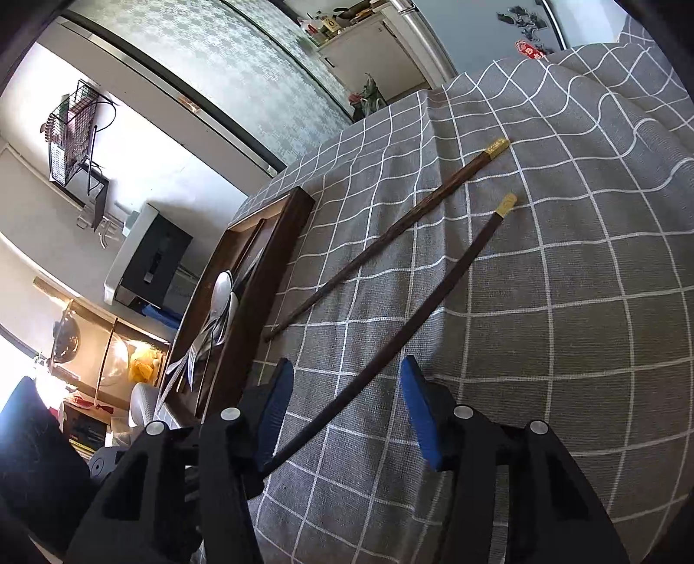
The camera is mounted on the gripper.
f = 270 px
1. How far is the spot at (185,394) located from the spot at (562,221)? (in centimeters)
38
2. How far is the spot at (329,106) located from the spot at (156,178)? (in centimeters)
115
3. How far is the spot at (160,204) located from the spot at (482,216)? (in centimeters)
104
4. If I'm looking through this camera, how far away is the spot at (156,178)? (in centimeters)
66
5. What's the camera depth reading for the spot at (482,216)? (in centimeters)
14
6. Check if the spot at (329,106) is closer to camera than the spot at (160,204). Return a boolean.
false
7. Who's closer to the camera, the spot at (562,221) or the spot at (292,483)?
spot at (562,221)
